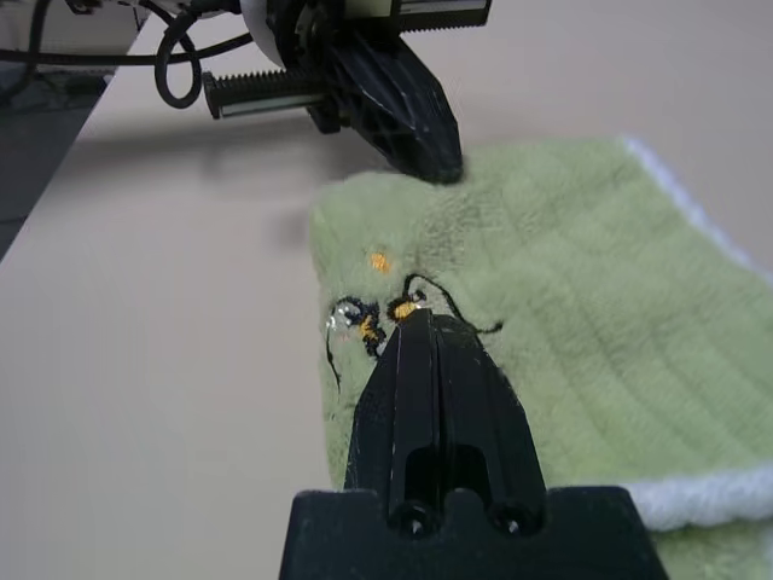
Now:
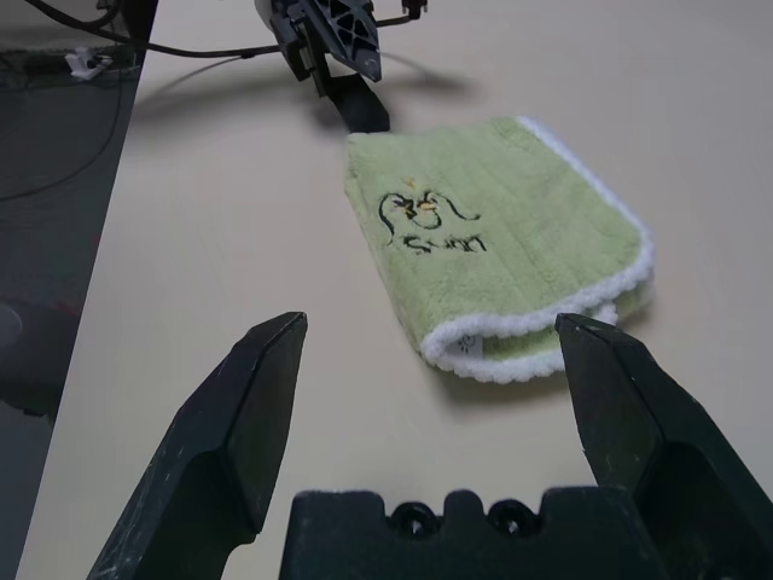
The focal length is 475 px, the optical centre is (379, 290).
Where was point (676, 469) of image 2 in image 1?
on the gripper
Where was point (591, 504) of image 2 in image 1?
on the gripper
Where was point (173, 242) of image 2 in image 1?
[52, 362]
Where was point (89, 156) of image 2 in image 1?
hidden
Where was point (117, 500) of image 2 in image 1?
out of view
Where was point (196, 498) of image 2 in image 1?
on the gripper
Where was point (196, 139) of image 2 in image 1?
[135, 193]
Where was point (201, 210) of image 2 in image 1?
[109, 307]
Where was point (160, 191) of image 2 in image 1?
[62, 272]
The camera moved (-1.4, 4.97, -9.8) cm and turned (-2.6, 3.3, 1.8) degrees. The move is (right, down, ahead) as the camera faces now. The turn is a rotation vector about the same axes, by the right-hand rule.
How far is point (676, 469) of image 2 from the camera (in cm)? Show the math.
Match in image 1: it moves with the camera, so can't triangulate
Depth ≈ 7.6 cm
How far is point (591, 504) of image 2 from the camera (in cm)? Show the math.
Match in image 1: it moves with the camera, so can't triangulate
Depth ≈ 6.2 cm
